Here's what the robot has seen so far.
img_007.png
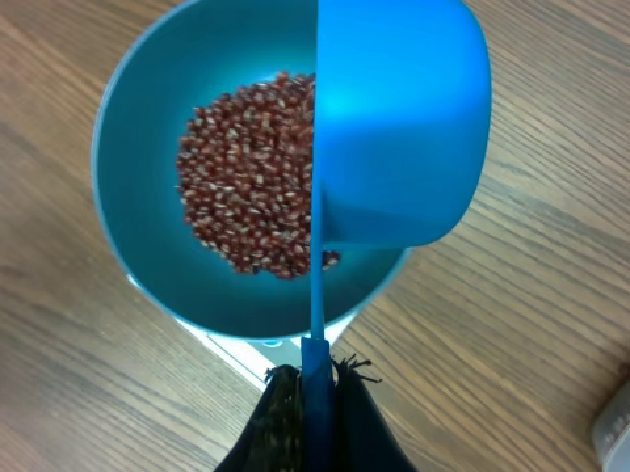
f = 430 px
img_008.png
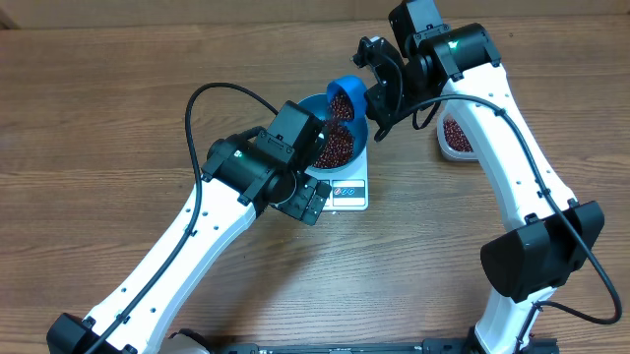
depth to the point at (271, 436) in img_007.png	63 millimeters
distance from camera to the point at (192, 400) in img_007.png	331 millimeters
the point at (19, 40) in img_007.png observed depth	341 millimeters
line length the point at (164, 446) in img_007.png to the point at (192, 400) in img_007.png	47 millimeters
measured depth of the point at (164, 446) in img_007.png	338 millimeters
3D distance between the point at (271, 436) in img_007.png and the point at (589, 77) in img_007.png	296 millimeters
